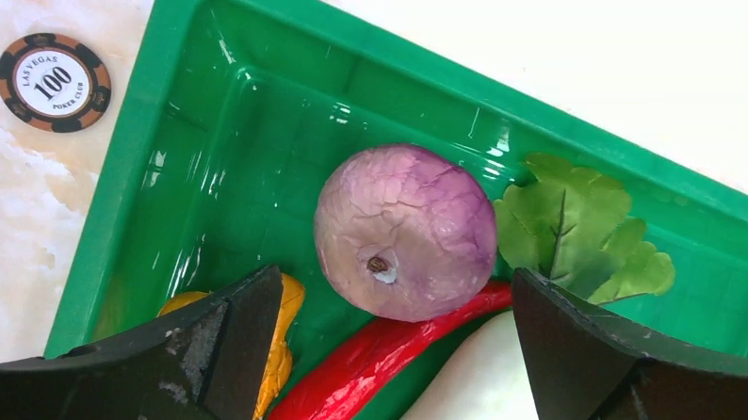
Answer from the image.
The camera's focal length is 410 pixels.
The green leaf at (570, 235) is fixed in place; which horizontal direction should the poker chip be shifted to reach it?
right
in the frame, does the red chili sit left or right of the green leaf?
left
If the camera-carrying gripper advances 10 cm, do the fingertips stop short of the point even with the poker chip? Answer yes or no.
no
